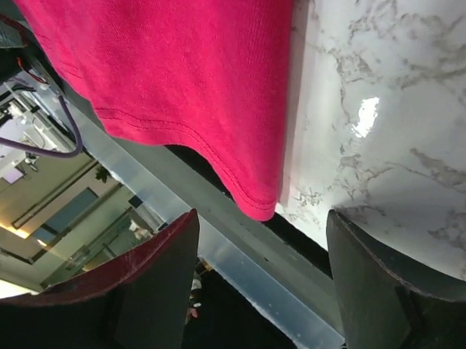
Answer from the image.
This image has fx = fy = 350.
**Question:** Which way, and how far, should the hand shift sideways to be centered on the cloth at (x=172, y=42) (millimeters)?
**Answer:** I'd say 31 millimeters to the left.

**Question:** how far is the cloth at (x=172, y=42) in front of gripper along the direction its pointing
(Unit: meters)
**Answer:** It's 0.033 meters.

